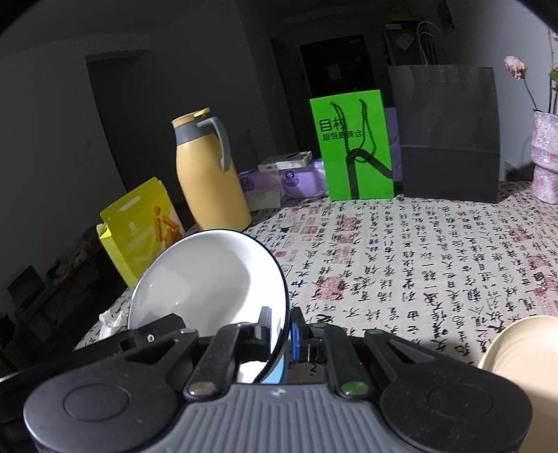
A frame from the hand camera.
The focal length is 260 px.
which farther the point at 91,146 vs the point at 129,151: the point at 129,151
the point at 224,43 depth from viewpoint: 2.21 meters
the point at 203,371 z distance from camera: 0.07 meters
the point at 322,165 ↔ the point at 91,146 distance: 2.65 meters
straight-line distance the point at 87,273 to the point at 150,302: 1.91 meters
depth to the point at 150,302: 0.16 meters
